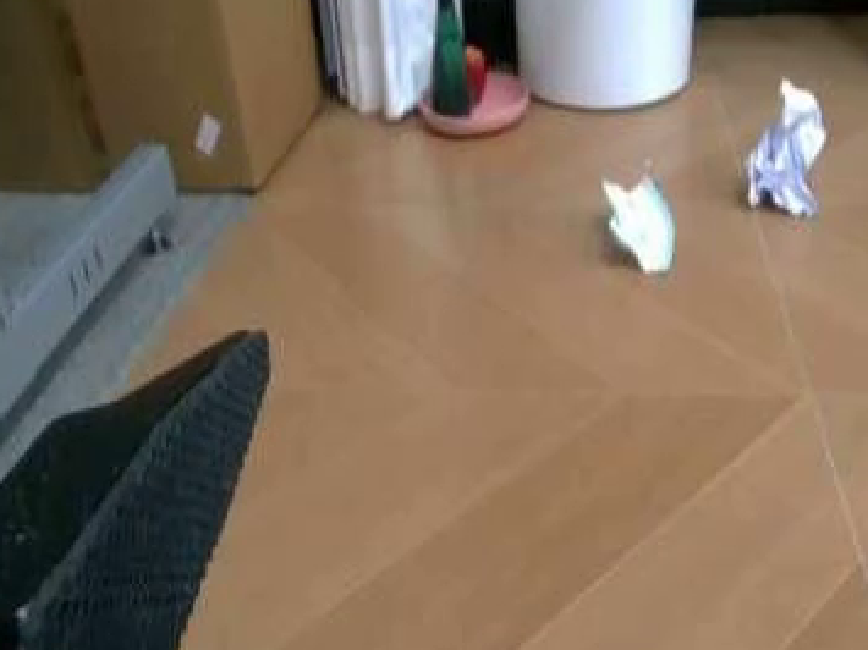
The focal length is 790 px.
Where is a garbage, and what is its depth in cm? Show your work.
Position in the image: (778, 164)
Opposite edges: (755, 144), (821, 151)
Apparent span = sqrt((821 - 755)^2 + (151 - 144)^2) = 66 px
Physical span ≈ 9.8 cm
Distance = focal length * physical span / apparent span = 790 * 9.8 / 66 = 117.3 cm
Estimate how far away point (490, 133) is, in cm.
136.9
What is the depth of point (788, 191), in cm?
111.7
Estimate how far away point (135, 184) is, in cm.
105.6
